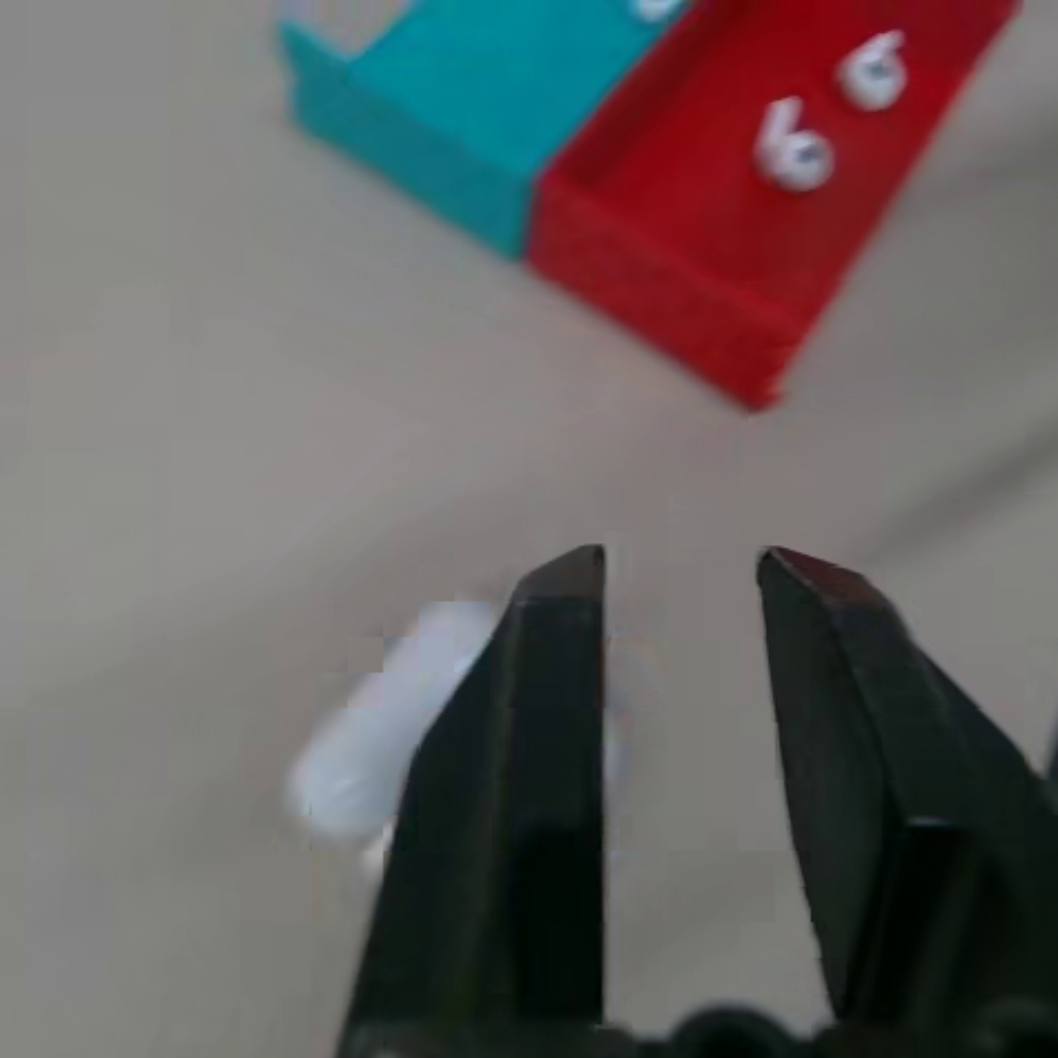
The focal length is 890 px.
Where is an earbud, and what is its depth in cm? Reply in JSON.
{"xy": [791, 157], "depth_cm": 23.5}
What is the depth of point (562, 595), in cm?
8.2
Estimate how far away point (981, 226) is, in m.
0.255
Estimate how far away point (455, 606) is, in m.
0.181
